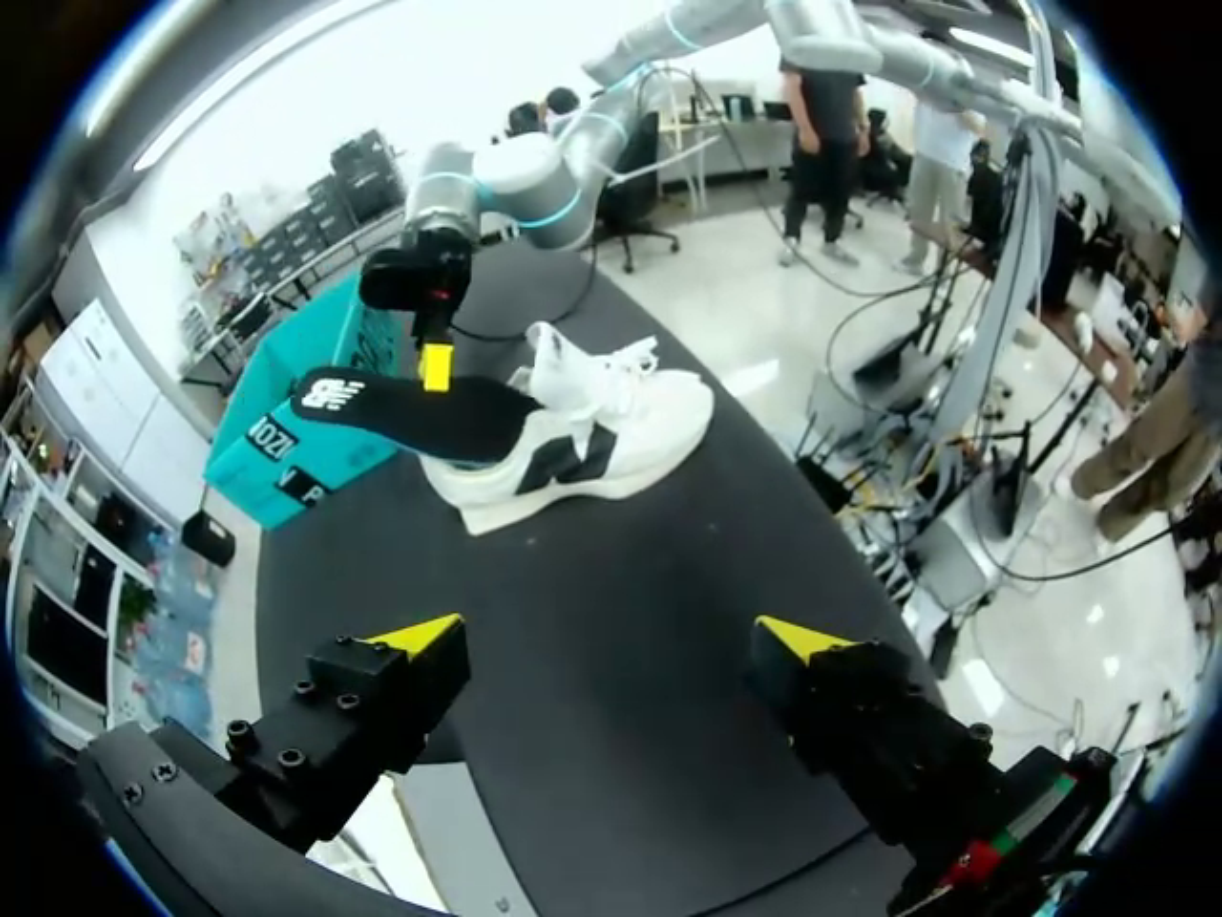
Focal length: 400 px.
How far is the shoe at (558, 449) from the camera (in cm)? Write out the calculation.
Real size ≈ 25.3 cm
Endpoints: (488, 532), (654, 340)
Size in the image = √((654 - 488)² + (532 - 340)²) = 254 px
Depth = focal length · real size / size in the image = 400 · 25.3 / 254 = 39.8 cm
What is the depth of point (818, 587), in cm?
30.7
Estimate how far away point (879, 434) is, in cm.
94.7
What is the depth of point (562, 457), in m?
0.355
